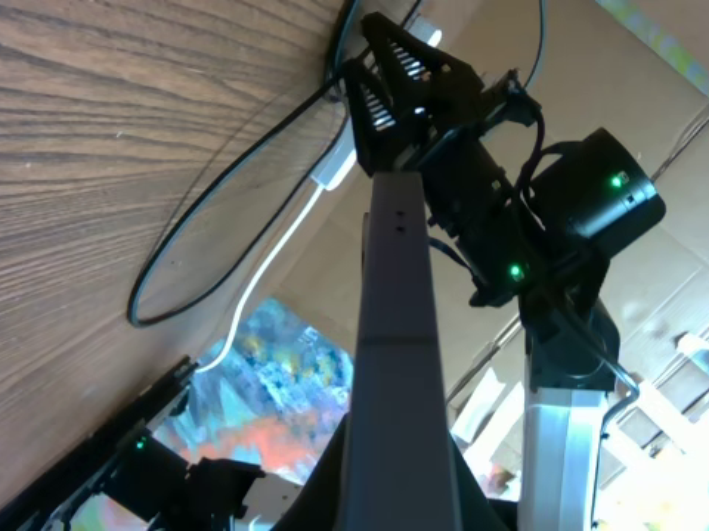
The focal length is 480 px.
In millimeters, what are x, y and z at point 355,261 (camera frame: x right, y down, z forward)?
(4, -8, 1002)

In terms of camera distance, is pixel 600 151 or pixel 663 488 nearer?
pixel 600 151

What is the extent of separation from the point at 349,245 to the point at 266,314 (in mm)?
251

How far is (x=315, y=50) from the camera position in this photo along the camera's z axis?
0.990 feet

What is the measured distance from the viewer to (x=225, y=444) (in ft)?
3.917

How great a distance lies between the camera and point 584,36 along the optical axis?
81.3 centimetres

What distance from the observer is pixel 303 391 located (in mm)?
1117

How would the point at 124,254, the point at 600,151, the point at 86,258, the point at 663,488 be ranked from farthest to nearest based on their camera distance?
the point at 663,488, the point at 600,151, the point at 124,254, the point at 86,258

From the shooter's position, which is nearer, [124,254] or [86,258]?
[86,258]

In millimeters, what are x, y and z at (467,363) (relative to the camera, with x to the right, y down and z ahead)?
(243, 211, 1012)

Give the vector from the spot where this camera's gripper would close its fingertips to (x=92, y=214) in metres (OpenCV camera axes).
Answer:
(-0.118, -0.055, 0.117)

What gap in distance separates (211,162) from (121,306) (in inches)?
4.30

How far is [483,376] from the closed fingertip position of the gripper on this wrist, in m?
0.980

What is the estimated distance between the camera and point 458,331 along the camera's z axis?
39.25 inches

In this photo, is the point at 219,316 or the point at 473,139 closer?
the point at 473,139

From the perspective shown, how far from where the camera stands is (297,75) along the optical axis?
30.6 centimetres

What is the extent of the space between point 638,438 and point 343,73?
103.3 centimetres

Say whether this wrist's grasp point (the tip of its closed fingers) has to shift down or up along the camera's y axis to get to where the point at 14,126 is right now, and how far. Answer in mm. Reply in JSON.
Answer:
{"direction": "up", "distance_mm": 73}

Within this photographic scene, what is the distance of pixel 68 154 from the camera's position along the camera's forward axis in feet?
0.565

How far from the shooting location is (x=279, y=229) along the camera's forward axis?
59.1 cm

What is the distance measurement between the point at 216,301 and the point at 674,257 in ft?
2.775

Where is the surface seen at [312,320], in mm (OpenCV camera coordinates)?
(-89, 121, 1062)

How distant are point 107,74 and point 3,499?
0.358 meters

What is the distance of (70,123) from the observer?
163 millimetres

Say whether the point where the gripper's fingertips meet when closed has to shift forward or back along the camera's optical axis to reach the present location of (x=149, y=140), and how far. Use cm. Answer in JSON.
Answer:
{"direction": "forward", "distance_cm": 11.7}

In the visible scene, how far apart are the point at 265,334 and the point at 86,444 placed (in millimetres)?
639

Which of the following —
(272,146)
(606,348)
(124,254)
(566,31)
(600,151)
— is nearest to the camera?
(124,254)
